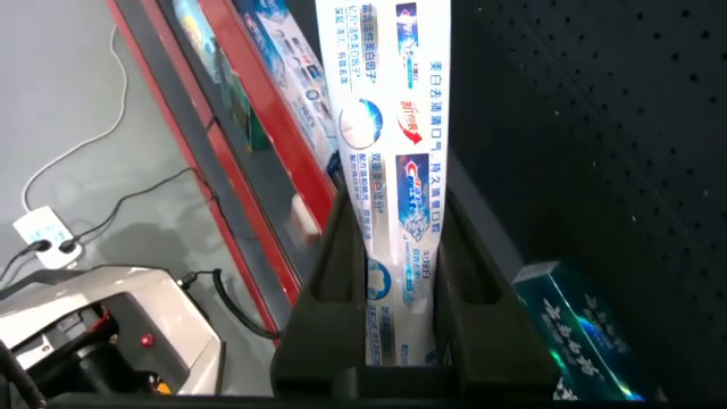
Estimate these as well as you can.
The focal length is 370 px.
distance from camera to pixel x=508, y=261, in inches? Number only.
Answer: 14.3
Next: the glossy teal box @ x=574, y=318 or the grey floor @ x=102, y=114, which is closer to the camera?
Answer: glossy teal box
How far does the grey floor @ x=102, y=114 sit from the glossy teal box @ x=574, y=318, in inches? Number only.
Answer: 57.4
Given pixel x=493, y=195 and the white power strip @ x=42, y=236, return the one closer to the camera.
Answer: pixel x=493, y=195
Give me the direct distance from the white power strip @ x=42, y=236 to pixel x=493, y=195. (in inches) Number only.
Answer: 49.9
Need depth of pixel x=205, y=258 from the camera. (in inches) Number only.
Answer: 45.5
